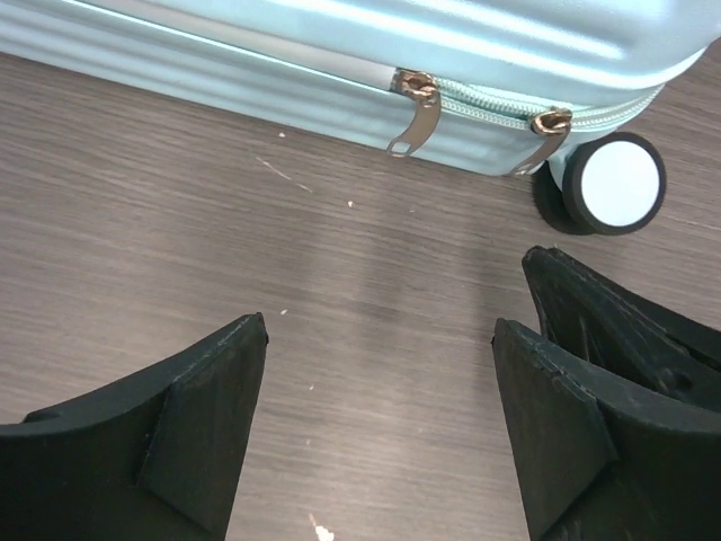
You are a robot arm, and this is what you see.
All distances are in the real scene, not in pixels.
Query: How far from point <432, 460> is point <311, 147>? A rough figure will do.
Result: approximately 20cm
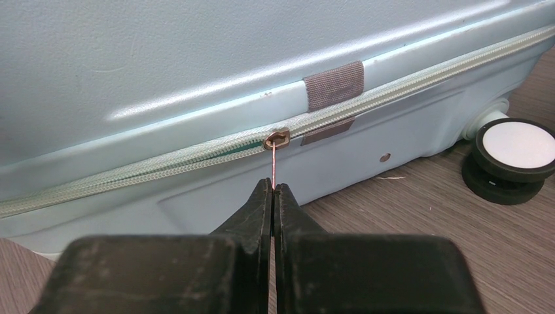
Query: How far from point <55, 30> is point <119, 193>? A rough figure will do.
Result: approximately 7cm
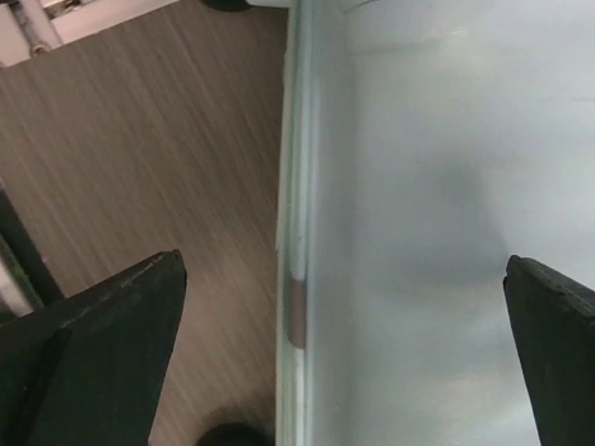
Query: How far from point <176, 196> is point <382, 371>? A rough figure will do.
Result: approximately 24cm
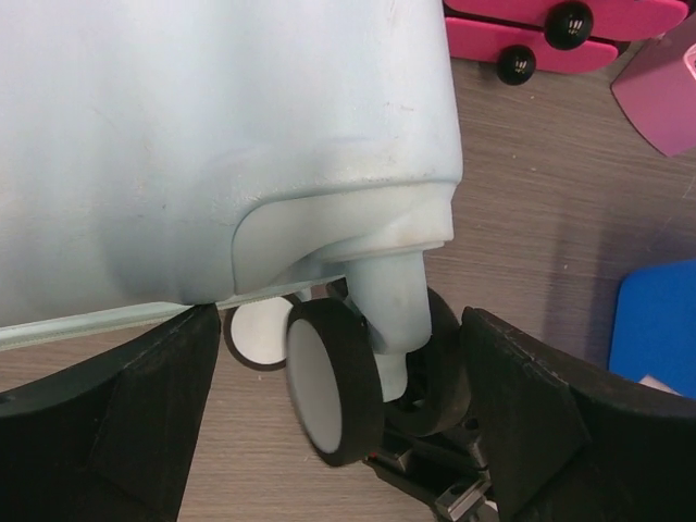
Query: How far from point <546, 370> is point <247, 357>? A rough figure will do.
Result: approximately 24cm
